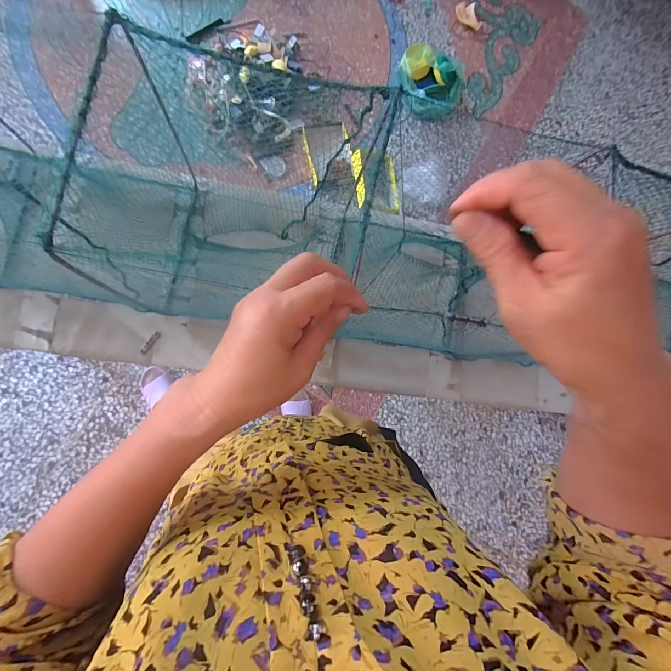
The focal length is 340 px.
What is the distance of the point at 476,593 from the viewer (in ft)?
0.630

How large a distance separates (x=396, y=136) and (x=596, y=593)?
1429 mm

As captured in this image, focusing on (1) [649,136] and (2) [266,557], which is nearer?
(2) [266,557]

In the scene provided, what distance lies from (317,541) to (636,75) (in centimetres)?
218.9

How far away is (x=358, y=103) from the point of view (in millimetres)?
1261

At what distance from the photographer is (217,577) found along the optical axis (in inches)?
7.32

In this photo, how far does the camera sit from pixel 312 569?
196 mm

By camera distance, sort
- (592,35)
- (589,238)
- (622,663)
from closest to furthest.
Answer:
(589,238) < (622,663) < (592,35)

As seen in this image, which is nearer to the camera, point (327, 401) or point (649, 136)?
point (327, 401)

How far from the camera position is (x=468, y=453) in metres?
1.265

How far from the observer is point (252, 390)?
19.9 cm

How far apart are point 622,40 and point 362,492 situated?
7.209ft

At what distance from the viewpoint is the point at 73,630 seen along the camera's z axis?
19.7 centimetres

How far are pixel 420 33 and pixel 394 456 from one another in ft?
5.523

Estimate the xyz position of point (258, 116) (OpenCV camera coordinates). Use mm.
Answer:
(-275, -782, 1199)

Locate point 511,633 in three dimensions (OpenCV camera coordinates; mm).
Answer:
(93, 158, 178)

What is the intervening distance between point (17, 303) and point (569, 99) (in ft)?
6.466

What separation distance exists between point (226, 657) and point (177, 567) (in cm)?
5.4

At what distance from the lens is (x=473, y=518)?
1.238 metres

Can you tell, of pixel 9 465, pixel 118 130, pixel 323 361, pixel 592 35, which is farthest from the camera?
pixel 592 35

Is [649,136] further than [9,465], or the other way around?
[649,136]

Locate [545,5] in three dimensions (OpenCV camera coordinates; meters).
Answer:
(0.888, -1.397, 1.422)

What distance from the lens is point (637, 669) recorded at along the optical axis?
6.94 inches
